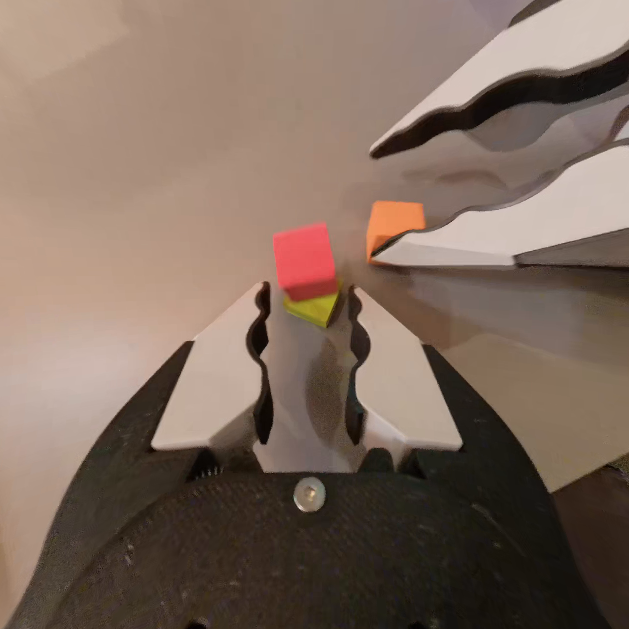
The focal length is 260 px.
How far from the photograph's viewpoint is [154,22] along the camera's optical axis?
19.1 cm

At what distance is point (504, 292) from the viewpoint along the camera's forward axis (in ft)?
0.525

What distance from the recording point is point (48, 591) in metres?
0.042

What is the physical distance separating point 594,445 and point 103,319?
0.988 ft

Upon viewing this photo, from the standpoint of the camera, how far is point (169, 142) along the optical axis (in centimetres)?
18.1

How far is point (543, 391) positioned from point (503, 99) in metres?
0.150

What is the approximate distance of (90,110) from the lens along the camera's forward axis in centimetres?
18.6

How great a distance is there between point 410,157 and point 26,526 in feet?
1.075

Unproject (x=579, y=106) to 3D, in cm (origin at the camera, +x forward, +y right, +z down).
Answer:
(10.5, 10.6, -8.3)

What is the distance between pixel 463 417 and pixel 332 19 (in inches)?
10.36

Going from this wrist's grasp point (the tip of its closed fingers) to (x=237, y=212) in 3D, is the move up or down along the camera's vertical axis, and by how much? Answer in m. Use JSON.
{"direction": "up", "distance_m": 0.053}

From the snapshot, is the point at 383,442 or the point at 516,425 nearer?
the point at 383,442

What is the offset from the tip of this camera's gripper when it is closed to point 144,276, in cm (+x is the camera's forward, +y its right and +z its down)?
(1.9, -11.0, -1.0)

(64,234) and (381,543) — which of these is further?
(64,234)

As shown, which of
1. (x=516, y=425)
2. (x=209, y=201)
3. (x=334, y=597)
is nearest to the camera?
(x=334, y=597)

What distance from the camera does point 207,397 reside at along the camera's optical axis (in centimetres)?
7.4

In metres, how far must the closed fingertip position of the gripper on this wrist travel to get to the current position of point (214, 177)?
0.105

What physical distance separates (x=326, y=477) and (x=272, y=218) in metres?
0.156

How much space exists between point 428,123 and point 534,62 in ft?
0.121

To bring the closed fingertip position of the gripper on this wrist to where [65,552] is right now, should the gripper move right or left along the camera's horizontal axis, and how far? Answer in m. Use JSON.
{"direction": "left", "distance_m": 0.043}

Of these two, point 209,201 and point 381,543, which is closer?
point 381,543

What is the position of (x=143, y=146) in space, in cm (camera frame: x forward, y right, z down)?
(18.1, -11.8, -11.5)

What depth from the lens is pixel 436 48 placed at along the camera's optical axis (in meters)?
0.179

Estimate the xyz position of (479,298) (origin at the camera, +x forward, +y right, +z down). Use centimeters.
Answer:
(16.0, 10.0, -1.0)

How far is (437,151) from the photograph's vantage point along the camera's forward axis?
17.2 centimetres

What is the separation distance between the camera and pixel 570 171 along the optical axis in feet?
0.274

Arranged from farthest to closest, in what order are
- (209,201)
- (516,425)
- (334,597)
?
(209,201) > (516,425) > (334,597)
